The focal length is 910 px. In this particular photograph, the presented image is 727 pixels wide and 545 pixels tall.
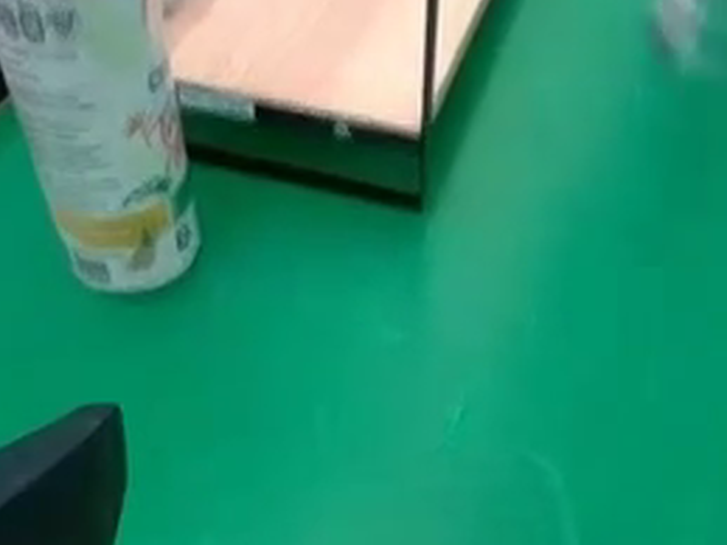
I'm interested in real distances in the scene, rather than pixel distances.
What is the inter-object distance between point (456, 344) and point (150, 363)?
12.1 cm

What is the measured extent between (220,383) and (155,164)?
0.09 metres

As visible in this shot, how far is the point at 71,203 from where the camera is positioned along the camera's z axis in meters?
0.34

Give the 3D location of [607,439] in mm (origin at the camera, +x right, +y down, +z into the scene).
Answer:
(90, 61, 333)

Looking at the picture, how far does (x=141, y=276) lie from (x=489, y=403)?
0.15 meters

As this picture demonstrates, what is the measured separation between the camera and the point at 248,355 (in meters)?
0.36

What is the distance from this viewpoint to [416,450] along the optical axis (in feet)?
1.08

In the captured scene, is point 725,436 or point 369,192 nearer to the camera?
point 725,436

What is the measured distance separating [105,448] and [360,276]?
29.1cm

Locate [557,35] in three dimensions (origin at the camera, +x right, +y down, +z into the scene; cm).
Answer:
(10.7, -13.2, 50.7)

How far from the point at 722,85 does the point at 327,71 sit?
8.49 inches

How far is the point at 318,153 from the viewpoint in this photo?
41.0 centimetres

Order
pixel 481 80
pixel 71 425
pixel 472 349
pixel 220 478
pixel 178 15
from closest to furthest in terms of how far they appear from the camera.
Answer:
pixel 71 425, pixel 220 478, pixel 472 349, pixel 178 15, pixel 481 80

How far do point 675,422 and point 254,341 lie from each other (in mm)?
164

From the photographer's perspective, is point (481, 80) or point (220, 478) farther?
point (481, 80)

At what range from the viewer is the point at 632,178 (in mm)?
429

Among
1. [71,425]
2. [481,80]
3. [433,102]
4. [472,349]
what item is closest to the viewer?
[71,425]

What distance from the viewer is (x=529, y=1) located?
0.53 metres

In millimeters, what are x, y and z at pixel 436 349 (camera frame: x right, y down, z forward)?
(29, 31, 361)

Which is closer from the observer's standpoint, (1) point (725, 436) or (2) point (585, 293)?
(1) point (725, 436)

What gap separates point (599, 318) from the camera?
372 mm

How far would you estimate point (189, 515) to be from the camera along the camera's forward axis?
1.017ft

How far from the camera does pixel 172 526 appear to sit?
306mm
